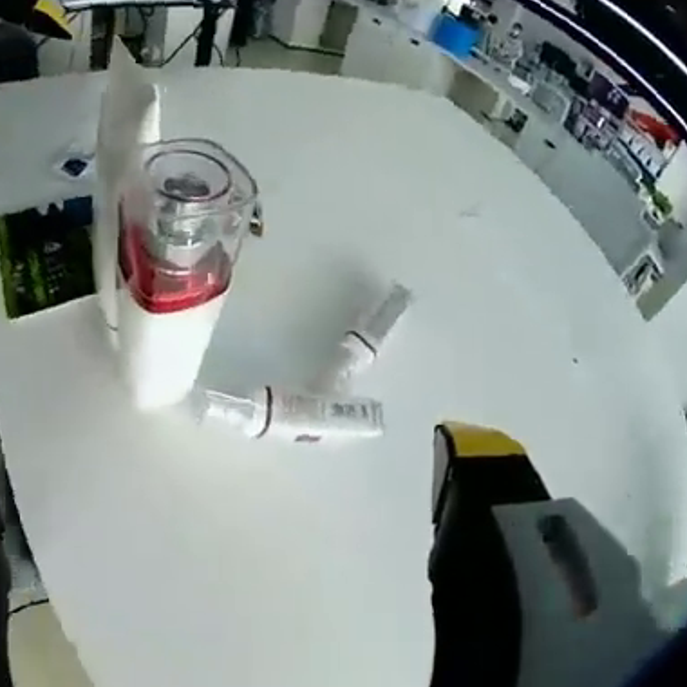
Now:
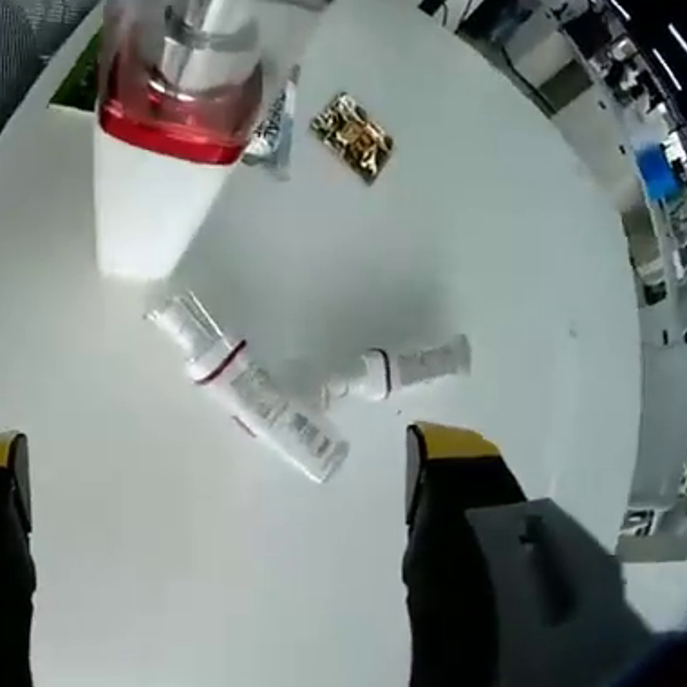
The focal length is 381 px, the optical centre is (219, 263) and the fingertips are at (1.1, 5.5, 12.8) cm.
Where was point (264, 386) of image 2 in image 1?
[300, 405]
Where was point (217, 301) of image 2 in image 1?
[228, 378]
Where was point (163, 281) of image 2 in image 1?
[194, 387]
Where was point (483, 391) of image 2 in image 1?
[436, 305]
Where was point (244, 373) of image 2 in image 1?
[284, 408]
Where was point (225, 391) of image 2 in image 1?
[280, 427]
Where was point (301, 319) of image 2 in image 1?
[286, 350]
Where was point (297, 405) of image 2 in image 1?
[329, 399]
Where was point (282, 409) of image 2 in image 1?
[323, 408]
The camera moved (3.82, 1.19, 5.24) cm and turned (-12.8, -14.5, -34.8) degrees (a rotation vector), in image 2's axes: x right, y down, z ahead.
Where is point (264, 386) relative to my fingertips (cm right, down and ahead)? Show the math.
In image 1: (300, 405)
Lens distortion: small
Without the rotation = (300, 405) rotated by (12.8, 14.5, 34.8) degrees = (320, 372)
Disparity in x = 320 - 264 = 56 px
Pixels from centre = 320 - 219 = 101 px
Depth = (focal length * move right - pixels from centre * move ahead) / disparity = (381 * 3.82 - 101 * 5.24) / 56 = (1455.42 - 529.24) / 56 = 926.18 / 56 = 16.5 cm
Right of the camera: about 2.0 cm
Down from the camera: about 5.6 cm
From the fingertips = (right, down, depth) - fingertips = (2.0, 5.6, 16.5) - (1.1, 5.5, 12.8) = (0.9, 0.1, 3.7) cm
Is that point where the fingertips would close? no
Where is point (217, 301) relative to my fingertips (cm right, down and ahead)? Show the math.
In image 1: (228, 378)
Lens distortion: small
Without the rotation = (228, 378) rotated by (12.8, 14.5, 34.8) degrees = (277, 309)
Disparity in x = 277 - 217 = 60 px
Pixels from centre = 277 - 219 = 58 px
Depth = (focal length * move right - pixels from centre * move ahead) / disparity = (381 * 3.82 - 58 * 5.24) / 60 = (1455.42 - 303.92) / 60 = 1151.5 / 60 = 19.2 cm
Right of the camera = (x - centre x) * depth / focal length = (217 - 219) * 19.2 / 381 = -0.1 cm
Down from the camera = (y - centre y) * depth / focal length = (301 - 263) * 19.2 / 381 = 1.9 cm
From the fingertips = (right, down, depth) - fingertips = (-0.1, 1.9, 19.2) - (1.1, 5.5, 12.8) = (-1.2, -3.6, 6.4) cm
Is that point where the fingertips would close? no
